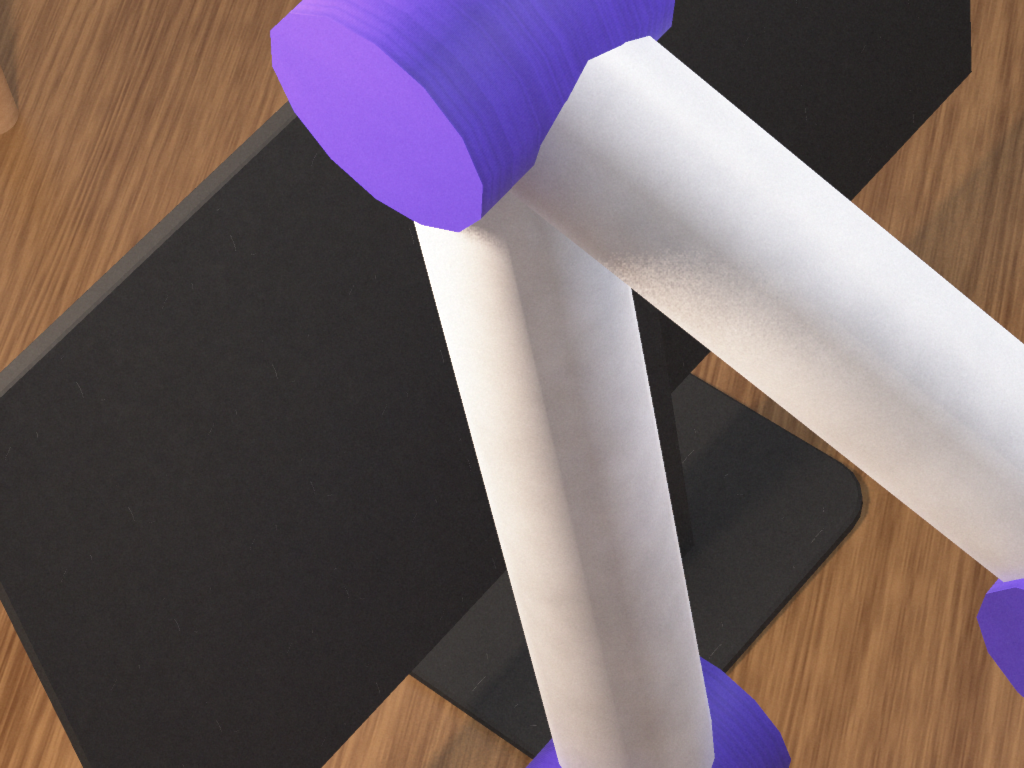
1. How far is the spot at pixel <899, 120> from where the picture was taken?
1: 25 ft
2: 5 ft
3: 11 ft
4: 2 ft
2
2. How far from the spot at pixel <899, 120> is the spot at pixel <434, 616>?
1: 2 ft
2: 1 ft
2
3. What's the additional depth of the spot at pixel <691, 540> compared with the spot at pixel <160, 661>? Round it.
1 ft
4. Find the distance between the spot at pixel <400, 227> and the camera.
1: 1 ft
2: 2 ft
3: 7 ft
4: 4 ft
4
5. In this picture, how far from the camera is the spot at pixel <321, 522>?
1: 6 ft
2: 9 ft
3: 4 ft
3
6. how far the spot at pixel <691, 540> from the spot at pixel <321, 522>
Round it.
1 ft
